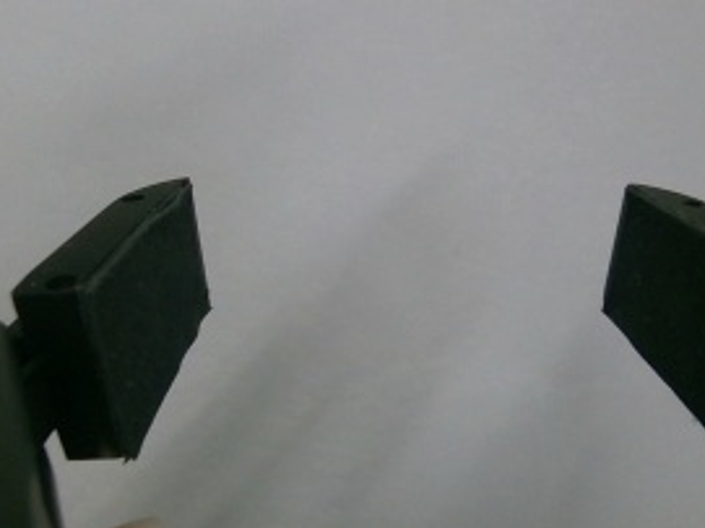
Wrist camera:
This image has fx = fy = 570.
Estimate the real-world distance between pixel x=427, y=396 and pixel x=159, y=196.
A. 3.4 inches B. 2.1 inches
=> A.
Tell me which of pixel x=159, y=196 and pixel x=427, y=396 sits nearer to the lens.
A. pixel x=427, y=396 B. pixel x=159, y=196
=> B.
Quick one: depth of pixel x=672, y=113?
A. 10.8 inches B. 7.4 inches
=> B.
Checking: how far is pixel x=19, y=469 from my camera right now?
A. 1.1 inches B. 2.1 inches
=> B.
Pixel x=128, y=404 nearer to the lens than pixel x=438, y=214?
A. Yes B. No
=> A.
